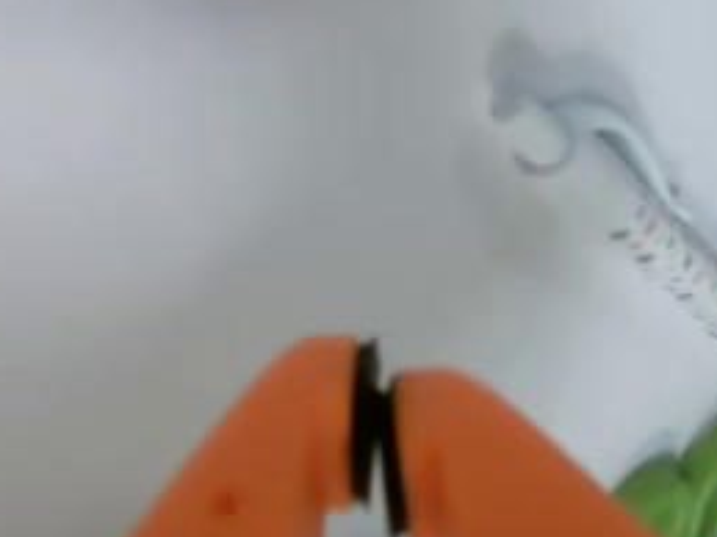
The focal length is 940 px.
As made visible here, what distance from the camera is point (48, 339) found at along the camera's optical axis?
9.2 centimetres

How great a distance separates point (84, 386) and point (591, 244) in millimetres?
72

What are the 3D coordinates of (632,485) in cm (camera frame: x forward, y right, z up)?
(19.1, 5.4, -4.3)

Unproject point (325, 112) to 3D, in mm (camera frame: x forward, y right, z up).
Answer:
(97, -4, 16)

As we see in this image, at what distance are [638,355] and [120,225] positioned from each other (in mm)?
110

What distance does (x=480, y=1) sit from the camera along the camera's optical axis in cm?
10.2

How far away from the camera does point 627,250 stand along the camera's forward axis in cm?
13.1

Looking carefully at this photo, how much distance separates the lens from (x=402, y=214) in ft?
0.368

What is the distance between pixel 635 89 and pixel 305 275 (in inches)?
2.19

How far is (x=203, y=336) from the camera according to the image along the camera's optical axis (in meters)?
0.103

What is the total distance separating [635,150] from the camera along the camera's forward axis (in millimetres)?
126

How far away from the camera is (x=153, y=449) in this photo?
108mm

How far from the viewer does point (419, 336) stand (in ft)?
0.415

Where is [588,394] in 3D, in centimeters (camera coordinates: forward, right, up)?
(16.5, 4.0, -2.2)

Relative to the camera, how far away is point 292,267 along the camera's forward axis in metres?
0.106
